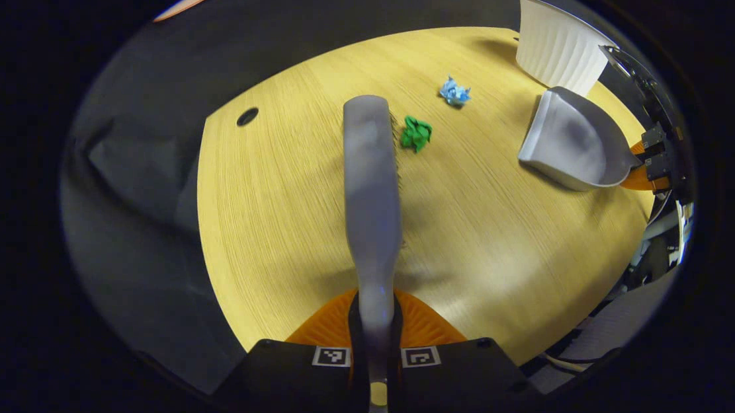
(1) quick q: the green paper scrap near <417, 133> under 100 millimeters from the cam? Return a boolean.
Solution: false
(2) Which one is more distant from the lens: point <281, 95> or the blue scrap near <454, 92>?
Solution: Point <281, 95> is more distant.
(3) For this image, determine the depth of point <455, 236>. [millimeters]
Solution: The camera is 210 millimeters from point <455, 236>.
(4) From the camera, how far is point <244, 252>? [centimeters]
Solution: I'd estimate 24.7 centimeters.
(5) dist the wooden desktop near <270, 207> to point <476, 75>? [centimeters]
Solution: About 43.5 centimeters.
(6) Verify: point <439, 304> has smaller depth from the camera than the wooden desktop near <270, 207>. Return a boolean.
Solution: true
